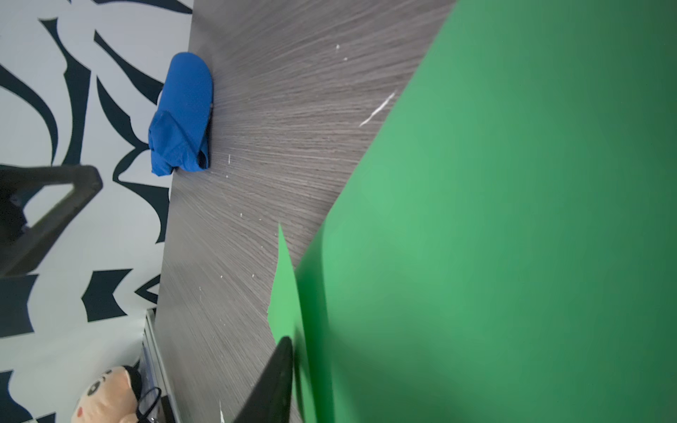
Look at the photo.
Input: Taking the surface at (x=180, y=129) as the closer one, how much farther is the surface at (x=43, y=84)?
A. 14.2 cm
B. 6.4 cm
C. 9.5 cm
Output: B. 6.4 cm
Input: By what amount is the surface at (x=175, y=224) deeper than the surface at (x=197, y=99)?
A. 17.1 cm
B. 10.2 cm
C. 28.8 cm
Output: B. 10.2 cm
Input: Find the distance between the surface at (x=43, y=221) and the camera.
A. 23.9 cm
B. 15.0 cm
C. 38.1 cm
D. 9.4 cm
Output: B. 15.0 cm
Input: please estimate depth for the surface at (x=376, y=31)
A. 2.1 cm
B. 13.0 cm
C. 3.9 cm
D. 7.1 cm
Output: B. 13.0 cm
Input: How far away does the surface at (x=294, y=131) sit from the point where this was shot?
A. 17.7 cm
B. 11.9 cm
C. 26.4 cm
D. 8.0 cm
Output: A. 17.7 cm
